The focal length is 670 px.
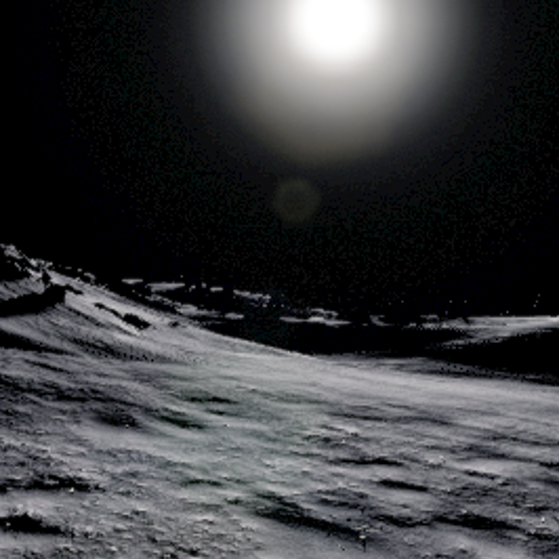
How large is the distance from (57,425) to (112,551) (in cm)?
425

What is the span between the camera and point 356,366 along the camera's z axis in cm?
2105

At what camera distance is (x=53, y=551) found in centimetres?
494

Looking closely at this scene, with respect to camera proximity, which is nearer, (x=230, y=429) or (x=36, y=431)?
(x=36, y=431)

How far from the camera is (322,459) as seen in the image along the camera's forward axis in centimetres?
860

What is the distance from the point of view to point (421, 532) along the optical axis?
622 centimetres

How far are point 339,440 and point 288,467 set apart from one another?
2029 millimetres

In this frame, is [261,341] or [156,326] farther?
[261,341]

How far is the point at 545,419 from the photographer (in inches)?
531

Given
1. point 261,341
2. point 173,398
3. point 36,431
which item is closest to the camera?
point 36,431

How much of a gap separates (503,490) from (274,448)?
2868mm

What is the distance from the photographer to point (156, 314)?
1187 inches

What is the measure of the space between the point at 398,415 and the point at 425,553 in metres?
6.76

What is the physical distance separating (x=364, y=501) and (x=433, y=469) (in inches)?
76.9

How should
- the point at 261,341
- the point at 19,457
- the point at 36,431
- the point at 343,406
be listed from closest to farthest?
the point at 19,457 < the point at 36,431 < the point at 343,406 < the point at 261,341

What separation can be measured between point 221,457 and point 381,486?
1924 mm

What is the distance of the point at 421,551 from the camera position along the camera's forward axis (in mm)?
5759

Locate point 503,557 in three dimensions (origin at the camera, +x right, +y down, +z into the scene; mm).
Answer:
(1914, 2405, 5832)

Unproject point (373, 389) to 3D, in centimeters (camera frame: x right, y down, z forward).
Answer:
(217, 263, 1568)

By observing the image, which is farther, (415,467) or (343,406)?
(343,406)

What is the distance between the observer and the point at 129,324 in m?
21.9

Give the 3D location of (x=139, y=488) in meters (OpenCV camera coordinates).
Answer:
(-1.35, 2.04, 6.57)

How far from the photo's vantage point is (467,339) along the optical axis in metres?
26.7
